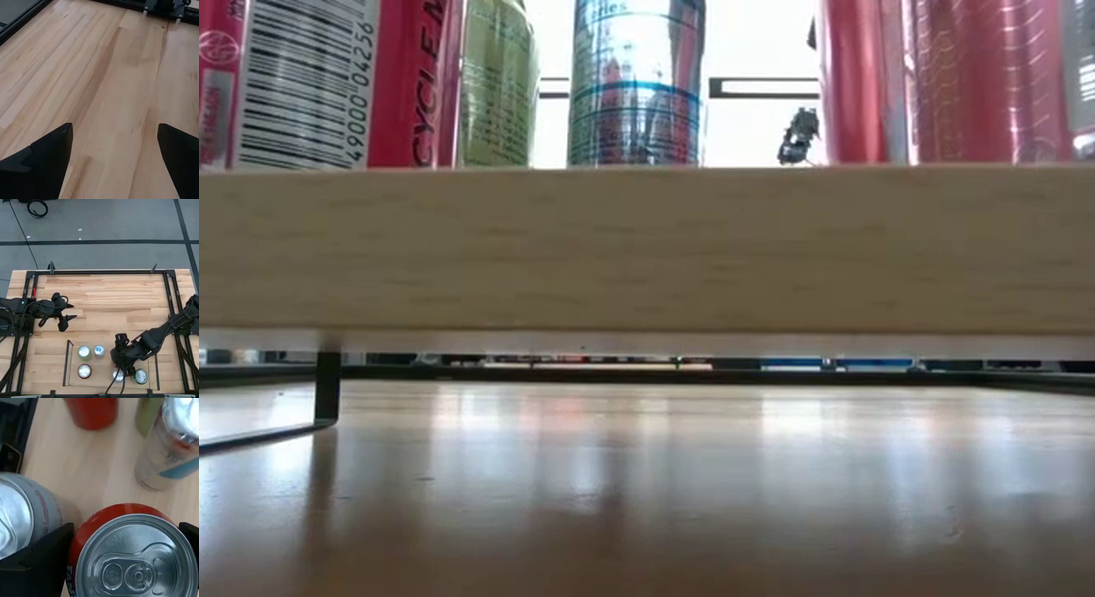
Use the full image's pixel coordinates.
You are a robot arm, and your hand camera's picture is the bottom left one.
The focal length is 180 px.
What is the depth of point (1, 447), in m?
0.222
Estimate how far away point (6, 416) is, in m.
0.249
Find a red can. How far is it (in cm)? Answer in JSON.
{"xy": [132, 557], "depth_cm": 7.7}
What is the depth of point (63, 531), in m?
0.092
